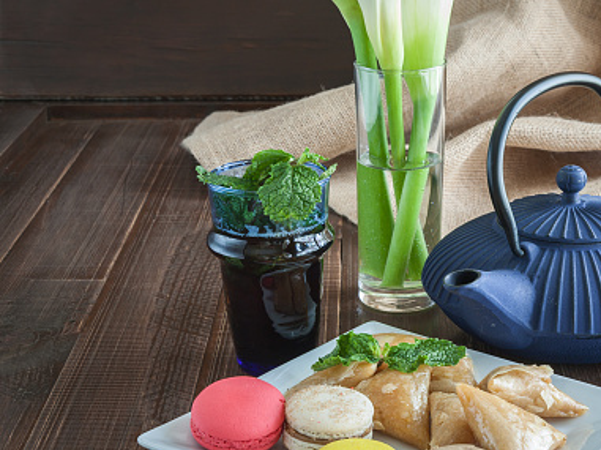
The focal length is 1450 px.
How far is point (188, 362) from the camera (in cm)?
84.2
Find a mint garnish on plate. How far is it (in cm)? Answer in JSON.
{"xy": [391, 352], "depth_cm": 77.7}
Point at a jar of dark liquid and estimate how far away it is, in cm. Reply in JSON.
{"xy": [268, 273], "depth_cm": 79.6}
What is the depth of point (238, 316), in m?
0.810
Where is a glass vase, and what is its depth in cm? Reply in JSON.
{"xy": [399, 182], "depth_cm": 88.6}
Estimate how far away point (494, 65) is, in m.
1.206
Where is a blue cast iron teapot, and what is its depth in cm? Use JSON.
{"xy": [568, 262], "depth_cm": 81.3}
